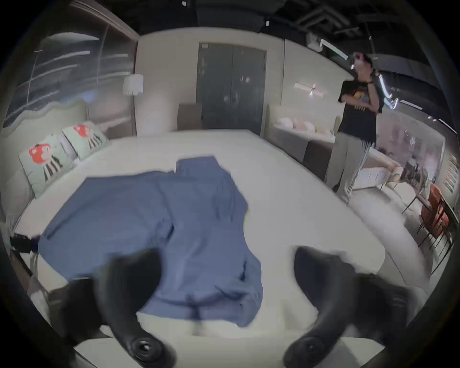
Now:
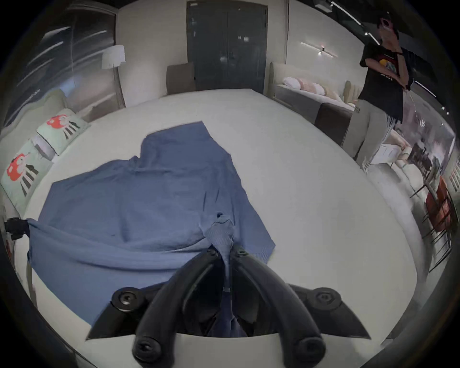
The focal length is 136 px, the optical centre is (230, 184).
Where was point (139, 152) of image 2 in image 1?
[175, 169]
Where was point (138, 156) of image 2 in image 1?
[174, 171]
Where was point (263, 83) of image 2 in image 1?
[260, 123]
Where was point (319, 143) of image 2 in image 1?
[290, 169]
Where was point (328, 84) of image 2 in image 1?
[319, 121]
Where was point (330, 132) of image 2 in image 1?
[316, 164]
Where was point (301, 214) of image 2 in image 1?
[268, 200]
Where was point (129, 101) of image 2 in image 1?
[140, 130]
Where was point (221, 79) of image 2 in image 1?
[223, 119]
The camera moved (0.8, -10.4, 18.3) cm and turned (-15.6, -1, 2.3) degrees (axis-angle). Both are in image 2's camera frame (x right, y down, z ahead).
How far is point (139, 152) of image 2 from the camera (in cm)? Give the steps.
In image 1: (175, 169)
Lens distortion: too large to triangulate
Depth by eye ≈ 28.0 cm
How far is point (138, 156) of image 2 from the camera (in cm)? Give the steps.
In image 1: (174, 171)
Lens distortion: too large to triangulate
Depth by eye ≈ 27.0 cm
